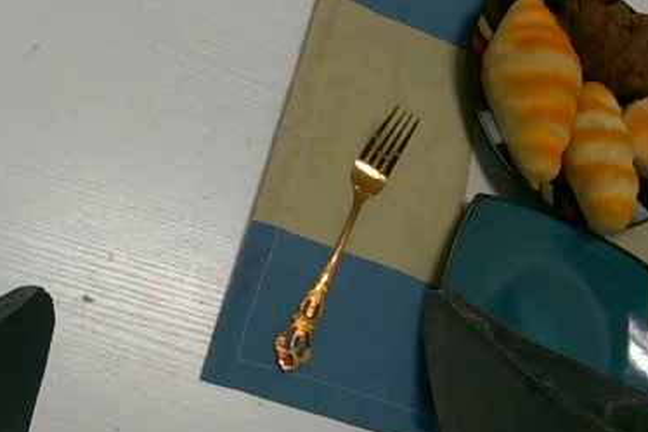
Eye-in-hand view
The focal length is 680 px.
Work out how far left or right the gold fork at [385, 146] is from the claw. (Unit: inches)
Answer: right by 3.8
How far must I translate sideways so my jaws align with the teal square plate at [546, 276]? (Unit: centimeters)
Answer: right by 21.5
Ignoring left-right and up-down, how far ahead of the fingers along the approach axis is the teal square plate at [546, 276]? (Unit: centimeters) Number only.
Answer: 20.7
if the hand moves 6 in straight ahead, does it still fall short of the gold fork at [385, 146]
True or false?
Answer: True.
